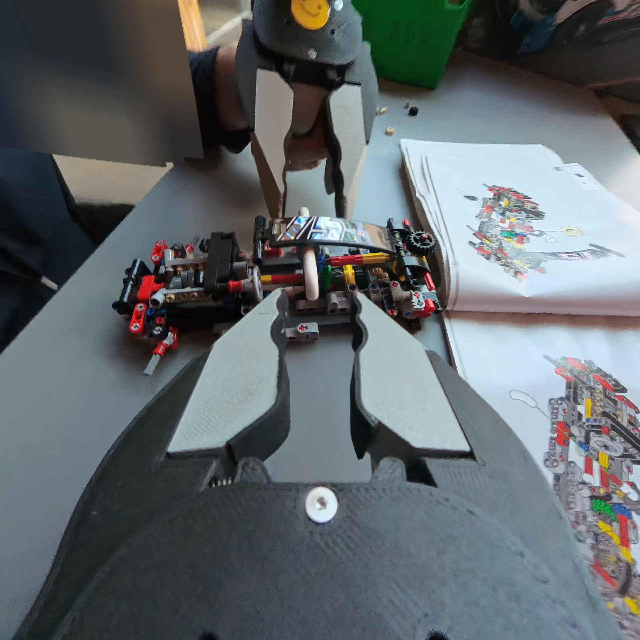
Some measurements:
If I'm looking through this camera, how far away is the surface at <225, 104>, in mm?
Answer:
Around 274 mm
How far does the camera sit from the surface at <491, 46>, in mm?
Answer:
Around 517 mm
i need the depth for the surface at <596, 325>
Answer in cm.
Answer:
Around 21.2 cm
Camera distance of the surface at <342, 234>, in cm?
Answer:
Around 17.0 cm
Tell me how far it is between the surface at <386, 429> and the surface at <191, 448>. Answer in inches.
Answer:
Around 1.9 in
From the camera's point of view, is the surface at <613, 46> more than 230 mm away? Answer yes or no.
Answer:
Yes
